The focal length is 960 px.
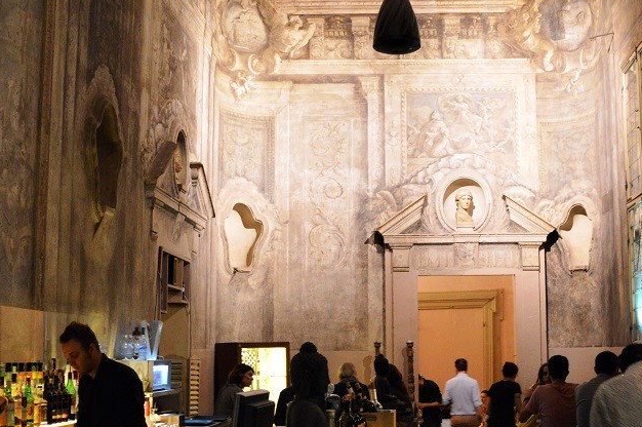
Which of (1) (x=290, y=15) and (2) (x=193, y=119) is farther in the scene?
(1) (x=290, y=15)

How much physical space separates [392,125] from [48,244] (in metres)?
9.01

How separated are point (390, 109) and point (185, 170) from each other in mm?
4534

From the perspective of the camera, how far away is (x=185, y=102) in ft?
44.6

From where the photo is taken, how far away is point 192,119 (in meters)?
14.0

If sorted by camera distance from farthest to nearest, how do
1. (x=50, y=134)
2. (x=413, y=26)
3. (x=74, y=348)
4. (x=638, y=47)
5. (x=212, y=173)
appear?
(x=212, y=173) → (x=638, y=47) → (x=413, y=26) → (x=50, y=134) → (x=74, y=348)

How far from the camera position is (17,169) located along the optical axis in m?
7.84

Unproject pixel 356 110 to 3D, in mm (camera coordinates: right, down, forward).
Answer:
(616, -1775, 16617)

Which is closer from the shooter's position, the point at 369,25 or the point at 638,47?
the point at 638,47

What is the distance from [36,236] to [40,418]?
1717 mm

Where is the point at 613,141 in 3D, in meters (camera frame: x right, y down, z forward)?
(4.46, -1.10, 14.50)

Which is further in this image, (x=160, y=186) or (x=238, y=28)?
(x=238, y=28)

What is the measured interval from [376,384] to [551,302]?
20.4ft

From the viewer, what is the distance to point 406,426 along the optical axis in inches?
374

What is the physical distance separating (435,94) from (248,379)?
770 cm

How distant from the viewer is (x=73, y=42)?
358 inches

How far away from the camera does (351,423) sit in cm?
625

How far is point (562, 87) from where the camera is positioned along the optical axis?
16.2 meters

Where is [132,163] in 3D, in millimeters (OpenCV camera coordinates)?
(-2135, -563, 11065)

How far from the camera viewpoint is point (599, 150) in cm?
1559

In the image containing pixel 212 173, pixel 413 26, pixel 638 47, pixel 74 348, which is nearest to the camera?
pixel 74 348

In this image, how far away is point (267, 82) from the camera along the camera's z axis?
1662 centimetres

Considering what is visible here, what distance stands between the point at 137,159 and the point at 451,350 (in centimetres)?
1201
